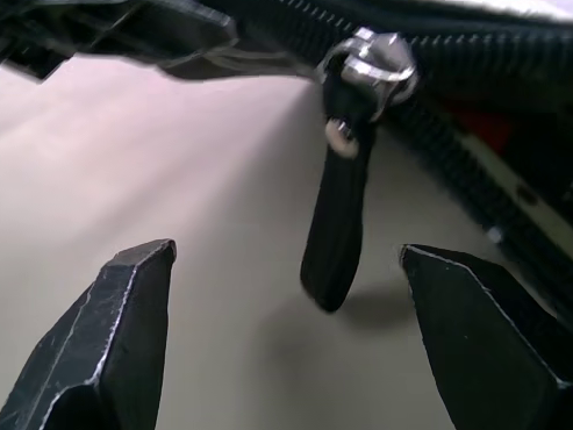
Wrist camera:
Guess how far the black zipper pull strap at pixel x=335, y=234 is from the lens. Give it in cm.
9.4 cm or so.

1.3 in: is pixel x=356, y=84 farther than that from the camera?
yes

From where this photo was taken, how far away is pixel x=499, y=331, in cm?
7.2 cm.

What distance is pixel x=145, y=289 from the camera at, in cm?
Roughly 7.5 cm.

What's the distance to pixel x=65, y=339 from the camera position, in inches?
Roughly 2.4 in.

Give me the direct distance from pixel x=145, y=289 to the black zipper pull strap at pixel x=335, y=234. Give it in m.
They're about 0.039 m apart.

